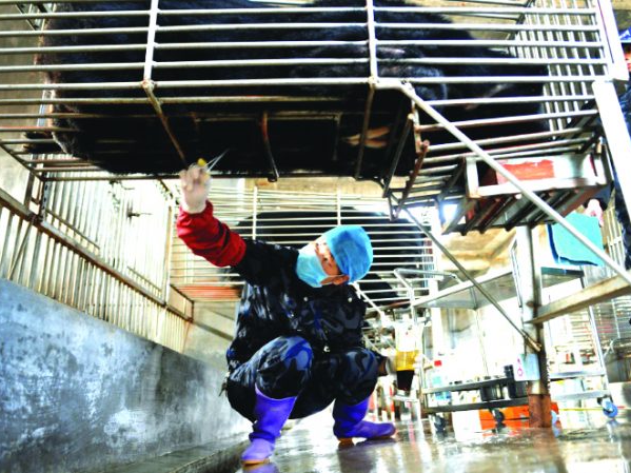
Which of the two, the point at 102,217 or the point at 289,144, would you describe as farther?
the point at 102,217

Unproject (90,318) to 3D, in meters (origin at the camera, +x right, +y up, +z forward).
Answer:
(-0.73, -0.27, 1.52)

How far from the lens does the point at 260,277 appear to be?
75.0 inches

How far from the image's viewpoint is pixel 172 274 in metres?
4.26

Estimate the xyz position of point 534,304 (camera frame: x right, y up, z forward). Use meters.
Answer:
(1.00, -0.31, 2.07)

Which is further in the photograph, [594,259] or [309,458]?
[594,259]

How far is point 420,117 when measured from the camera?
166cm

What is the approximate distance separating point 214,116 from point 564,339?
488cm

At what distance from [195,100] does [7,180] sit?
1.17 metres

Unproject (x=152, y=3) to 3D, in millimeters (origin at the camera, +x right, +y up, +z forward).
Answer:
(-528, 754, 1509)

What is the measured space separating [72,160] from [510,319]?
2004mm

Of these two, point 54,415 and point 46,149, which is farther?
point 46,149

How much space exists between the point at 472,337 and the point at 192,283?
229 inches

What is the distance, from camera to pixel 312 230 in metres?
4.69

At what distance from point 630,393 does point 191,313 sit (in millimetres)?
4663

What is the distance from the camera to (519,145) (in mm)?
1690

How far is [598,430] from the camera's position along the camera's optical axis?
5.56 ft

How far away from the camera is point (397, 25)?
4.85 ft

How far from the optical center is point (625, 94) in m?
2.15

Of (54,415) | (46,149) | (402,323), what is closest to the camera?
(54,415)

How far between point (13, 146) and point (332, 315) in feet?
5.58

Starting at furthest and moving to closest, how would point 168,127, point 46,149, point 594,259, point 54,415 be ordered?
1. point 594,259
2. point 46,149
3. point 168,127
4. point 54,415

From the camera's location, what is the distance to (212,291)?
14.6 ft
